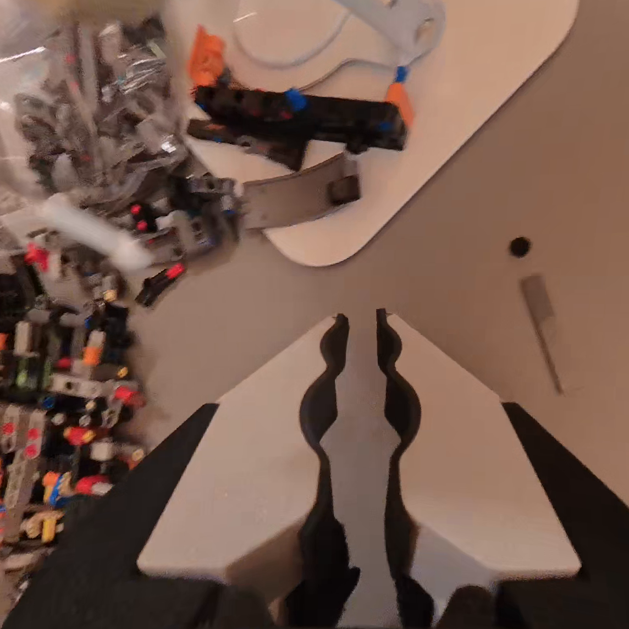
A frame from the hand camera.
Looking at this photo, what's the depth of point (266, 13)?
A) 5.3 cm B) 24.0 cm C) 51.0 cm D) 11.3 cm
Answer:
B
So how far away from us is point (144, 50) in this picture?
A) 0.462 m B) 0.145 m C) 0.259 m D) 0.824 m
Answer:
C
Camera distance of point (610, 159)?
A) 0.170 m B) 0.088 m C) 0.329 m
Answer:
A
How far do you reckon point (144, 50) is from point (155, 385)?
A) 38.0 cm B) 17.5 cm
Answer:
B
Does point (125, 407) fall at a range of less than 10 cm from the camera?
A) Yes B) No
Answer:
B
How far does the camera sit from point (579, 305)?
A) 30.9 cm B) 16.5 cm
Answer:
B
